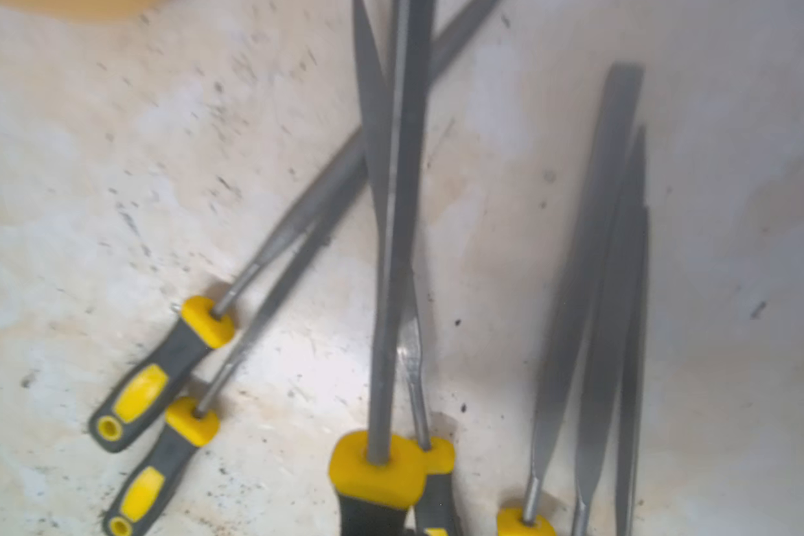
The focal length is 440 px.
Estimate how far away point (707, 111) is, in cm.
9.8
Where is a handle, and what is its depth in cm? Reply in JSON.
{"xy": [153, 382], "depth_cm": 13.5}
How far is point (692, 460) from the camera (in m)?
0.121
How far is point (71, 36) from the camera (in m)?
0.119
